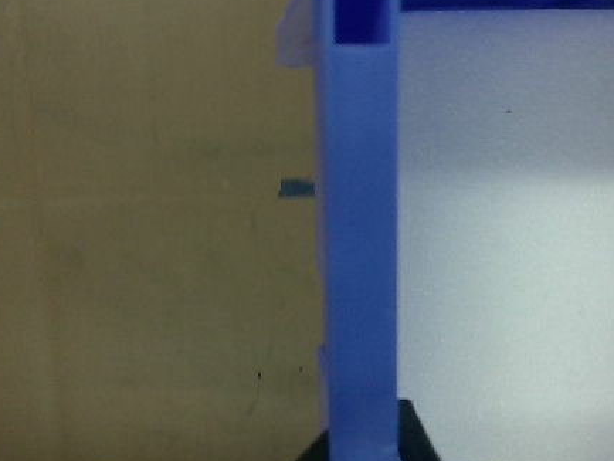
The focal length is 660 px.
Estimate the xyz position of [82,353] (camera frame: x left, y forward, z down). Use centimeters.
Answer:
(12.5, 37.3, 6.9)

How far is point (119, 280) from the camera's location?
14.28 inches

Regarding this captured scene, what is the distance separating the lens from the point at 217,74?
337 mm

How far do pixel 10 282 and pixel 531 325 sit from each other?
0.279 meters

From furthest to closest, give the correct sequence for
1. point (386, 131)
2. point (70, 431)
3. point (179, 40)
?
point (70, 431), point (179, 40), point (386, 131)

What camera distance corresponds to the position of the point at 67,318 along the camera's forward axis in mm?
368

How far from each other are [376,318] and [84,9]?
29.1 cm

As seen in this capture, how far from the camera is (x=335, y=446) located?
0.106 meters

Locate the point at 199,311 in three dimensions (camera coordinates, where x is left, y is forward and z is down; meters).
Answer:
(0.059, 0.366, 0.044)

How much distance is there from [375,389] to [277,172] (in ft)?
0.829

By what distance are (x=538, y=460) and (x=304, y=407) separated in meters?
0.172

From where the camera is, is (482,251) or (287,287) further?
(287,287)

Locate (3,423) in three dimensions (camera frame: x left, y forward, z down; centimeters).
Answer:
(17.3, 38.3, 11.0)

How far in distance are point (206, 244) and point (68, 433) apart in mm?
138

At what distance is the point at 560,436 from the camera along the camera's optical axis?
0.735 feet

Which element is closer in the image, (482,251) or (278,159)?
(482,251)

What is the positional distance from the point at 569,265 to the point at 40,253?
27.4 cm

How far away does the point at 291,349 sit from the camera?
1.212ft

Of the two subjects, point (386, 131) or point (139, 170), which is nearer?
point (386, 131)

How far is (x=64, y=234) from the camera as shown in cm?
35.8

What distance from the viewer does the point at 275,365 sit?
371mm

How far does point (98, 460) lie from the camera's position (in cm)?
38.7

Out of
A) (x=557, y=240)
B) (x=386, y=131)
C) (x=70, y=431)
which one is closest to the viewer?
(x=386, y=131)
